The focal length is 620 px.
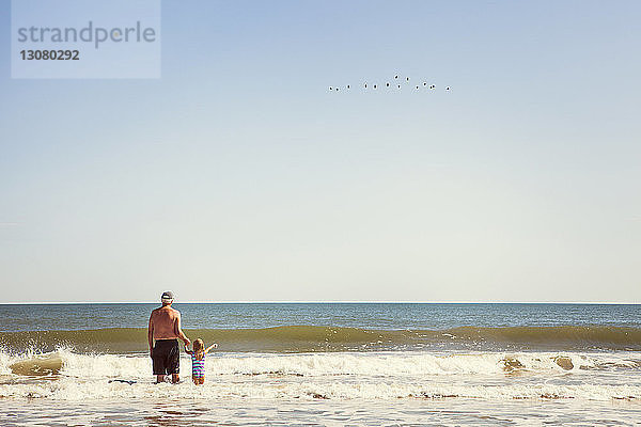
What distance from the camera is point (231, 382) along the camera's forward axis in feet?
45.9

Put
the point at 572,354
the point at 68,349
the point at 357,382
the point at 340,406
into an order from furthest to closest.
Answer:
the point at 68,349 → the point at 572,354 → the point at 357,382 → the point at 340,406

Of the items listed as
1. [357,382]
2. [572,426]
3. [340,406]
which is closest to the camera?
[572,426]

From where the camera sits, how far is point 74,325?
45.7m

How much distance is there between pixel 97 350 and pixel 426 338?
14.1 m

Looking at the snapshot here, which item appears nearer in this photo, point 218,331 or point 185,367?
point 185,367

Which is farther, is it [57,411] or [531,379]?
[531,379]

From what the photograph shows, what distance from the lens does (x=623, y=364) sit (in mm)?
18859

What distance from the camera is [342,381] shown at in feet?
47.6

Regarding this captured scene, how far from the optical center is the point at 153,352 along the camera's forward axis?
506 inches

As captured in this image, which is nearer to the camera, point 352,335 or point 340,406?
point 340,406

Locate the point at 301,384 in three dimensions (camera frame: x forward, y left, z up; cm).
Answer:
(1345, 40, -369)

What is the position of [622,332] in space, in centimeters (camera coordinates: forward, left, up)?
(3012, -1456, -575)

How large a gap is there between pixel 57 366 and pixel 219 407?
8732 millimetres

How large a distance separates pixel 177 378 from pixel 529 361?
10794 millimetres

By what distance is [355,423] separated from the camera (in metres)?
9.36

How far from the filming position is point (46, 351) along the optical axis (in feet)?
79.6

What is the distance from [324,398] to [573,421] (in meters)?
4.32

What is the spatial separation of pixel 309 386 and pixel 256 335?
14.9m

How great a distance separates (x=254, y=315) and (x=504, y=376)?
53.7 meters

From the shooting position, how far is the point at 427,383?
14141 millimetres

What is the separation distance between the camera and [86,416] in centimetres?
970

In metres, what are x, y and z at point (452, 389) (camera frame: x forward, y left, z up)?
(12.85, -2.71, -3.62)
